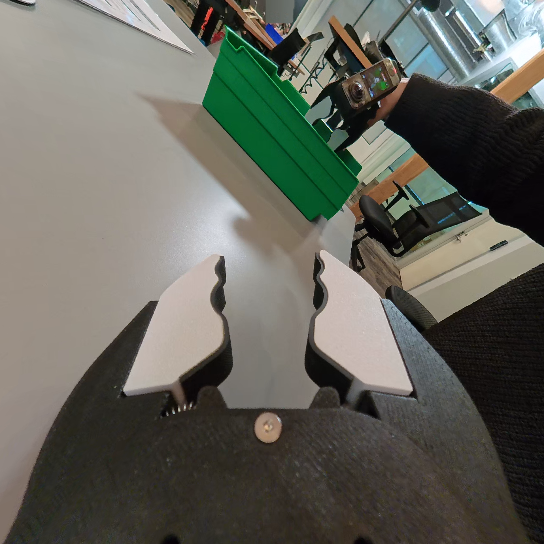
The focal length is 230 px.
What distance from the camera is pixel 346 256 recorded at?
0.435 metres

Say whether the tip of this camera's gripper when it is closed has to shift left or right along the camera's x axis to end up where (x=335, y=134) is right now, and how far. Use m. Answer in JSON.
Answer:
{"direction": "right", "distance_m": 0.118}

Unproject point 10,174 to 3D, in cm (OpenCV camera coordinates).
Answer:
(-15.4, -5.7, 13.4)

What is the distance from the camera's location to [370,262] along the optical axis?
2.988 metres

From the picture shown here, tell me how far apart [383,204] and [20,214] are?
5097mm

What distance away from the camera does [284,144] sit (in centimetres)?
35.3

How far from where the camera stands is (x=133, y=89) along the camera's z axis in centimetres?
26.9

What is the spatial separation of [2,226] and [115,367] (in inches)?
4.70

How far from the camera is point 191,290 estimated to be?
0.096m

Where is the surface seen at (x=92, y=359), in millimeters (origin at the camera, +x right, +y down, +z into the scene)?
(-89, 43, 113)

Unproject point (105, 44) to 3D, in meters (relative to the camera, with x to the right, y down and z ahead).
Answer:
(-0.206, -0.283, 0.283)

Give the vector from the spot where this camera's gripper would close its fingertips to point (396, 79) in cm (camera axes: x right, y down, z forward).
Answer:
(18.6, -27.6, 19.6)

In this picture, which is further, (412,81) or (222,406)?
(412,81)

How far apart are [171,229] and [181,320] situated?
0.132 metres

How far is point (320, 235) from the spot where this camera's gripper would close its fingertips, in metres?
0.279

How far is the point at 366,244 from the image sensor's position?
11.035 feet

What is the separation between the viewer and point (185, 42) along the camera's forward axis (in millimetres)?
505

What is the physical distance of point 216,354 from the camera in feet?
0.230

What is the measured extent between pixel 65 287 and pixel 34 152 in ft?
0.339

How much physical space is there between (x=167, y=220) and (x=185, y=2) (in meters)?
6.317

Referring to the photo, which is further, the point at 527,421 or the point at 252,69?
the point at 252,69

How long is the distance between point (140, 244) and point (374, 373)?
0.546 ft

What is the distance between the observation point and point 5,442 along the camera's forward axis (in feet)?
0.276

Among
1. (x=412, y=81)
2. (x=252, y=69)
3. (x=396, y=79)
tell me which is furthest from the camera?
(x=412, y=81)

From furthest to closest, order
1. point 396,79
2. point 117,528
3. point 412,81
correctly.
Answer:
point 412,81 → point 396,79 → point 117,528

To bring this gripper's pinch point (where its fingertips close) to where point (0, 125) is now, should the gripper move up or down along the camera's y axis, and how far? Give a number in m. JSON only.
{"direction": "up", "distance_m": 0.084}

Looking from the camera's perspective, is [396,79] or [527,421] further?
[396,79]
